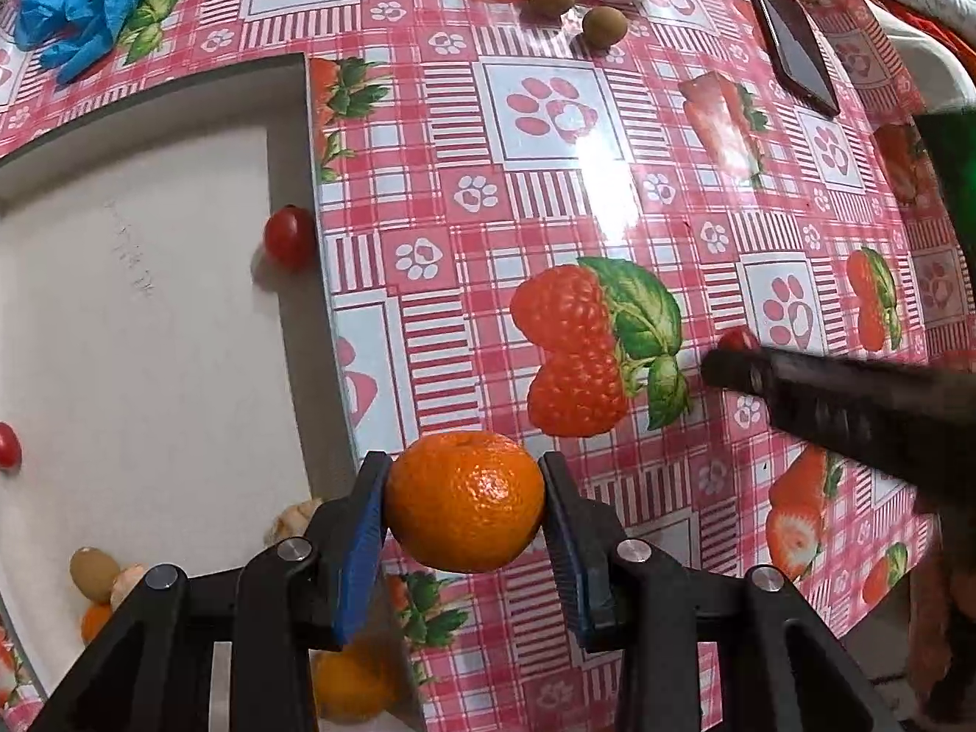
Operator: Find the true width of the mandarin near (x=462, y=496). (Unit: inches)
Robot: Around 1.5 in
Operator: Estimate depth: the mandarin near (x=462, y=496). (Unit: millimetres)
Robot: Around 96 mm
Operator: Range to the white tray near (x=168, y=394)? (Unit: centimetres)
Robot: Around 16.3 cm
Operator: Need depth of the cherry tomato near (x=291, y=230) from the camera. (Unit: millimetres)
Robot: Around 161 mm
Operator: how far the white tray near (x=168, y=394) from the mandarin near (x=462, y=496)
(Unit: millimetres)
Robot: Around 143 mm
